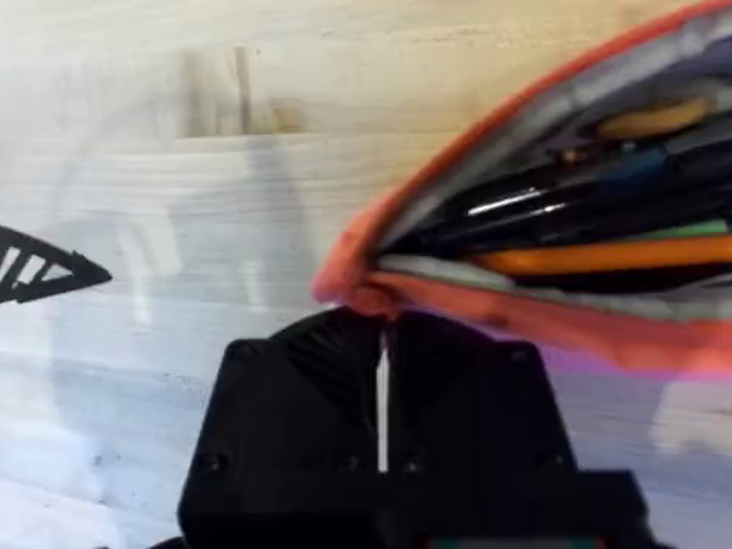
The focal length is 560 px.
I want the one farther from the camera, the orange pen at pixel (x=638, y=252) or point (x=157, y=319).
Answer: point (x=157, y=319)
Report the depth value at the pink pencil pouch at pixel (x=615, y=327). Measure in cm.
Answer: 19.8 cm
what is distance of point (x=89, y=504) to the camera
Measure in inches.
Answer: 14.3 in
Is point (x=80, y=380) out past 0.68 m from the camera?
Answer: no
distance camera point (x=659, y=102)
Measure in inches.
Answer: 7.8 in
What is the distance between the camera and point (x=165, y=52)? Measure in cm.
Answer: 31.1 cm
